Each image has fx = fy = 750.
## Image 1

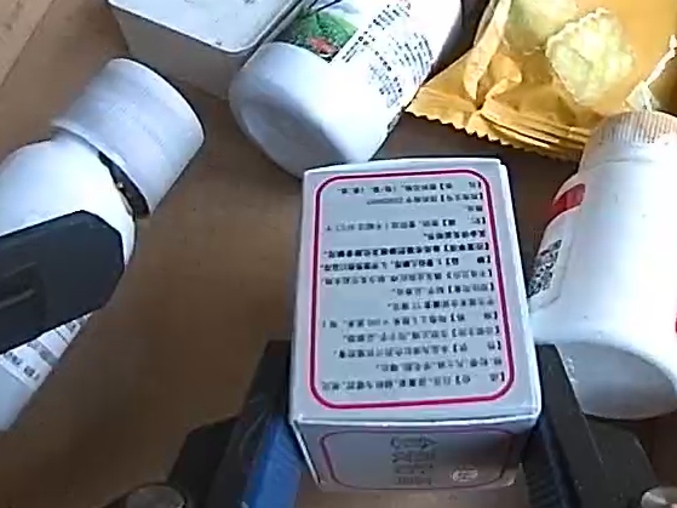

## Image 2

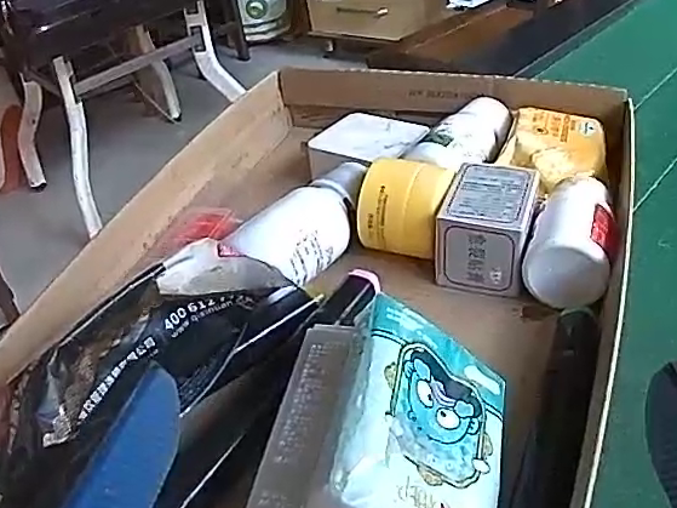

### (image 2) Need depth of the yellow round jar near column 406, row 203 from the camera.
About 29.9 cm.

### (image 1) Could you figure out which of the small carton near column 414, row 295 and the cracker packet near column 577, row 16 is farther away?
The cracker packet.

